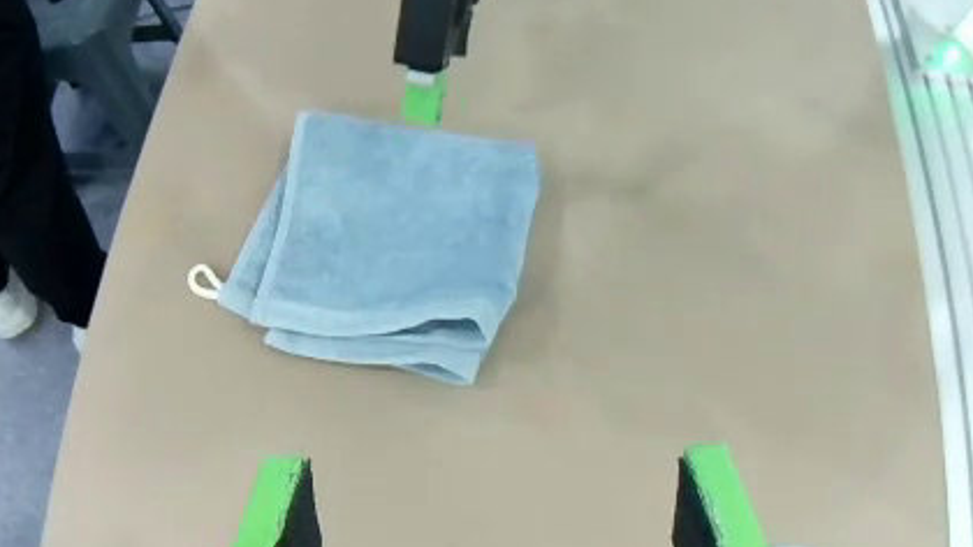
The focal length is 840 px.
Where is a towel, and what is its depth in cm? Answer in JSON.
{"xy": [385, 246], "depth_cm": 57.6}
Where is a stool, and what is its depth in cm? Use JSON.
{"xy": [105, 3], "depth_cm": 131.9}
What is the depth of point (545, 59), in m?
0.65
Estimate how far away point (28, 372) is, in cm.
145.3
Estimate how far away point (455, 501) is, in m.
0.50
